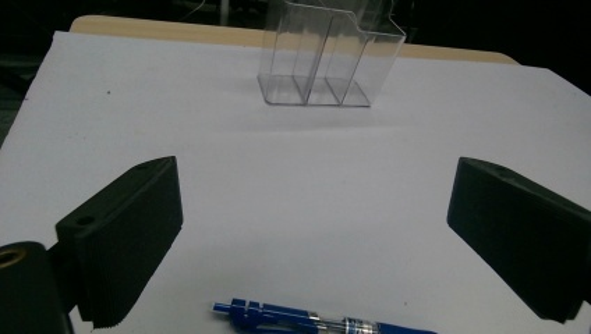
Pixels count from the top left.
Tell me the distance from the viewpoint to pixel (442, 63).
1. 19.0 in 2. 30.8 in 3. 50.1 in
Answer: 1.
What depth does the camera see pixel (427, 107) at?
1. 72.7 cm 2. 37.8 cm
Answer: 2.
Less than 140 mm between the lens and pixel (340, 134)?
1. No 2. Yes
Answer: 1.
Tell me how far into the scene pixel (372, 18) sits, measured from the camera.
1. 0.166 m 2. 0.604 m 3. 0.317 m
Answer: 3.
